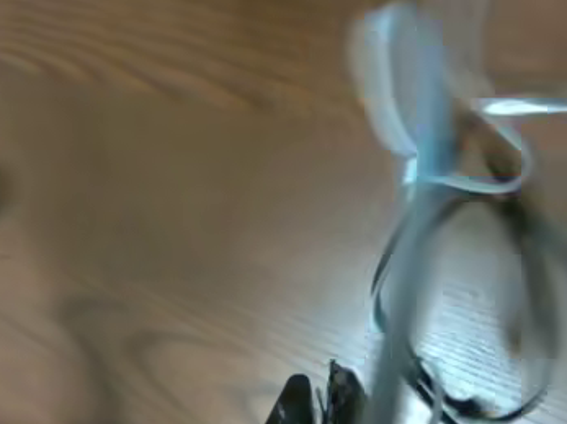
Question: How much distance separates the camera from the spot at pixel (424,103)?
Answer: 318 millimetres, roughly.

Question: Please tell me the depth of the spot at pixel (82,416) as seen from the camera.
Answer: The spot at pixel (82,416) sits about 506 millimetres away.

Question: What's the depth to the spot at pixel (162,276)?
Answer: It's 437 millimetres away.

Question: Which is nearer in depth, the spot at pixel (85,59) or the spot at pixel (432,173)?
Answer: The spot at pixel (432,173) is in front.

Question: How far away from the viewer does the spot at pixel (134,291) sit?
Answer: About 453 millimetres.

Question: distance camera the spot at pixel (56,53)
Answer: Maybe 470 millimetres.

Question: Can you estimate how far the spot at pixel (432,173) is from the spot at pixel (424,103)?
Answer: 42 millimetres or so.

